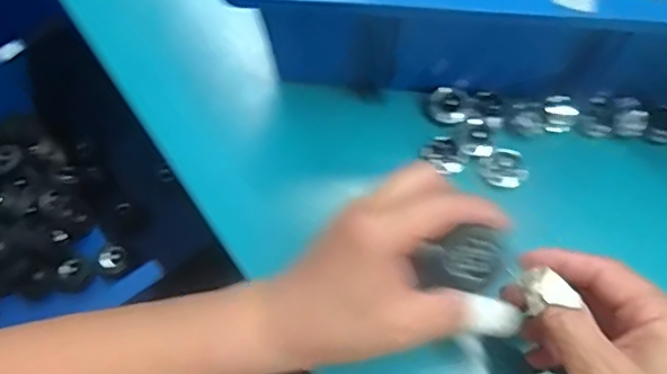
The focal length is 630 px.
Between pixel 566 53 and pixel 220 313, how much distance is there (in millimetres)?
249

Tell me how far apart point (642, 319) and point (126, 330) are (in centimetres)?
25.9

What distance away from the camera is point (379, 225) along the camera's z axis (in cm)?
31.4

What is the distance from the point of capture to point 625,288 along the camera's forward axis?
30.5 centimetres

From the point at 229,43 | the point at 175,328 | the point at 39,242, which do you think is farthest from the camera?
the point at 39,242

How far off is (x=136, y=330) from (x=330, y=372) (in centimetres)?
11.3

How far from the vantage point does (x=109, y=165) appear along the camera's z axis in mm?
674

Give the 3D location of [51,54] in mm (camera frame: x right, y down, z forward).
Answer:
(-294, -138, 658)

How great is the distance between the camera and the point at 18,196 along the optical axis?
64.1 centimetres

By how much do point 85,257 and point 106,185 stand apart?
0.080 metres

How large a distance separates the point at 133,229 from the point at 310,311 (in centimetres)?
39.0

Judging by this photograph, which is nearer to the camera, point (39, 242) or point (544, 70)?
point (544, 70)

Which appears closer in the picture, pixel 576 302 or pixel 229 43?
pixel 576 302

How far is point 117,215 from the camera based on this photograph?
657 millimetres

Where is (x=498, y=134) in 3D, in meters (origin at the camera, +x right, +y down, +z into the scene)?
(0.109, -0.035, 0.416)

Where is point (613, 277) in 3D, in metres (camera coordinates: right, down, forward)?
(0.138, 0.045, 0.311)

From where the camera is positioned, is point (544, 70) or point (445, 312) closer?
point (445, 312)

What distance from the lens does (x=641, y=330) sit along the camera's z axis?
0.959 ft

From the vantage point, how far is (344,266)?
1.039ft

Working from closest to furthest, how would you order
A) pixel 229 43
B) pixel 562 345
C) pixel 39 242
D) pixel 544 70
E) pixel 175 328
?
pixel 562 345 → pixel 175 328 → pixel 544 70 → pixel 229 43 → pixel 39 242

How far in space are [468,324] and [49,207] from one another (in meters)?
0.486

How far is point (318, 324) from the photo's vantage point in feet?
1.036

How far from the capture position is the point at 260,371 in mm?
323
